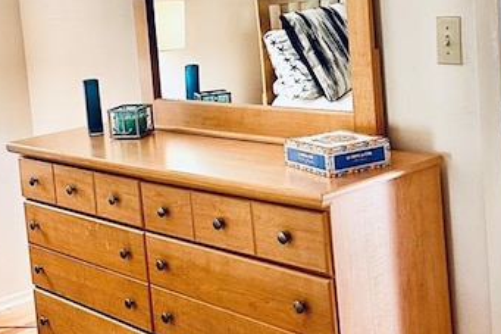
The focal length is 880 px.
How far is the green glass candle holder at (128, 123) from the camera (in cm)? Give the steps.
Endpoints: (107, 121), (153, 121)
Real span ≈ 15.9 cm
Span in the image = 153 − 107 = 46 px
Distance = focal length × real span / span in the image = 880 × 15.9 / 46 = 304.2 cm
